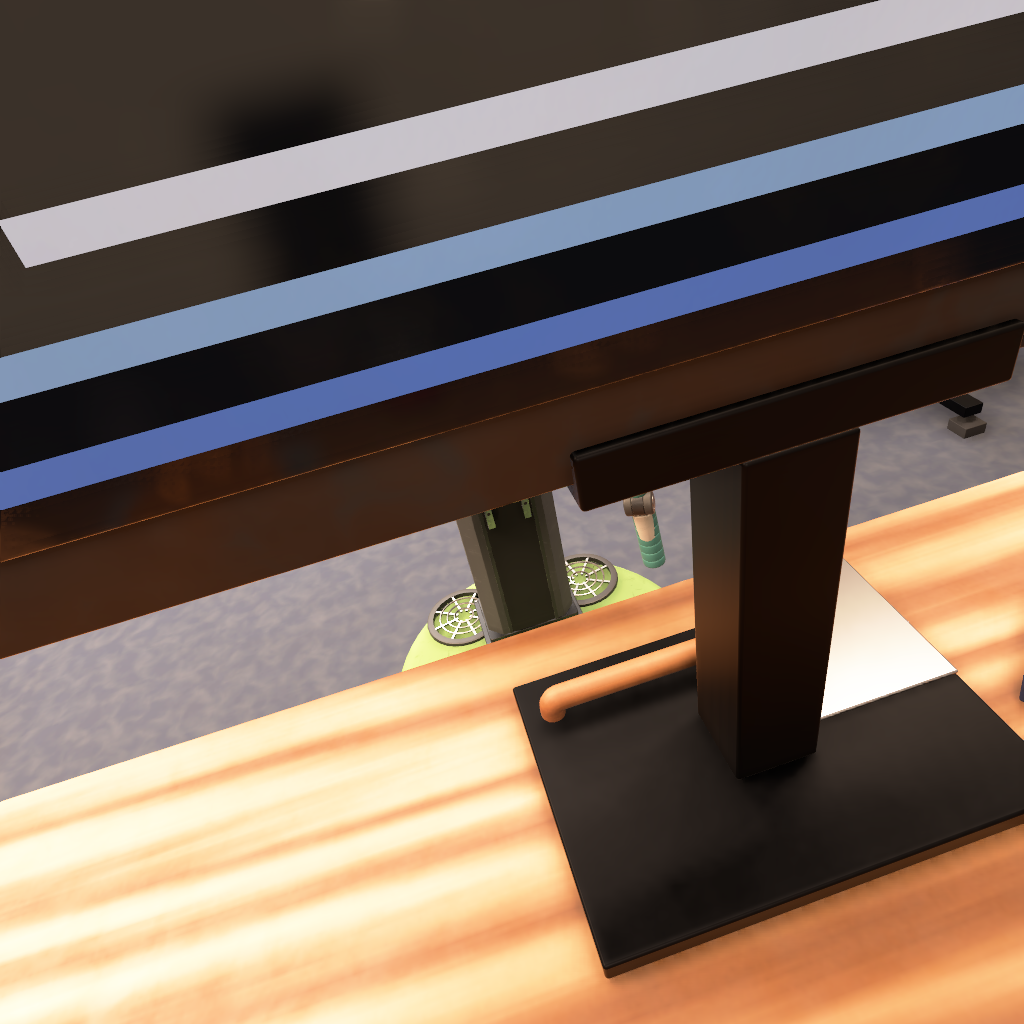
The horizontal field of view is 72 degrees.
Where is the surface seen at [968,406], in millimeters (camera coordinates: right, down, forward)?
(1142, -264, 1753)

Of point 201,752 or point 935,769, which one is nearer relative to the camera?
point 935,769

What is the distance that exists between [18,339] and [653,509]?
301mm

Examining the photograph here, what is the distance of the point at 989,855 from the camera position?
359 millimetres

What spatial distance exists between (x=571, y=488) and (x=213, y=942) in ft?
1.12

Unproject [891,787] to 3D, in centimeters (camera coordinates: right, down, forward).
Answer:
(20.6, 14.9, 38.0)

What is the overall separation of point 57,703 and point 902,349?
1.90m

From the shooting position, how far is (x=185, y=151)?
0.544 ft

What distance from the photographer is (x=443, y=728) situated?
482 mm

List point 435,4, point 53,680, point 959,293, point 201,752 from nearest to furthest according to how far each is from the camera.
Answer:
point 435,4, point 959,293, point 201,752, point 53,680

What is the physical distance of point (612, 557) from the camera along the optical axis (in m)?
1.68

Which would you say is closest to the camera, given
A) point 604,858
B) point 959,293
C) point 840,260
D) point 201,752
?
point 840,260

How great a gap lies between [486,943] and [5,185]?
15.03 inches

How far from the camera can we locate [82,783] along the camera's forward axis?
501mm

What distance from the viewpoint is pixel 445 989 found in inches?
14.02

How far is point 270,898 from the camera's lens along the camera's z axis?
410 mm

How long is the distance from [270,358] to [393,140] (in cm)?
6.7

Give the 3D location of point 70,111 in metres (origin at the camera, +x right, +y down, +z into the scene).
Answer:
(-0.099, -0.089, 0.156)

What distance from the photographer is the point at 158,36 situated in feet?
0.50

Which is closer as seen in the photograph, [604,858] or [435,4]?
[435,4]

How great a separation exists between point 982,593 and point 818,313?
1.181ft

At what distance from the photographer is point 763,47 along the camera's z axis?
18.4 centimetres
